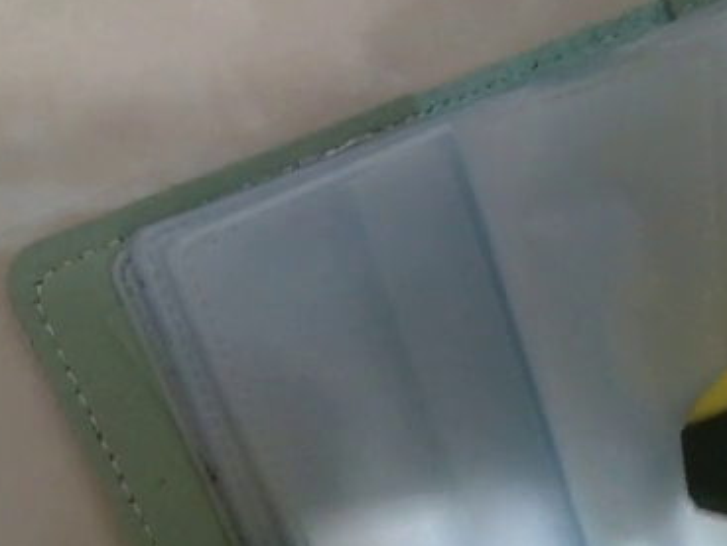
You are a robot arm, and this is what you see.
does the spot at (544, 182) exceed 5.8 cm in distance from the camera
Yes

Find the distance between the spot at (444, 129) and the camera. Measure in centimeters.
11.3 cm

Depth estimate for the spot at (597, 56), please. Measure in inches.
5.0 in

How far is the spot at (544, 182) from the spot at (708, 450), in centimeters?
4.4 cm

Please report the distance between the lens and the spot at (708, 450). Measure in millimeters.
101 mm

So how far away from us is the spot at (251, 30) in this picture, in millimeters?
103 mm

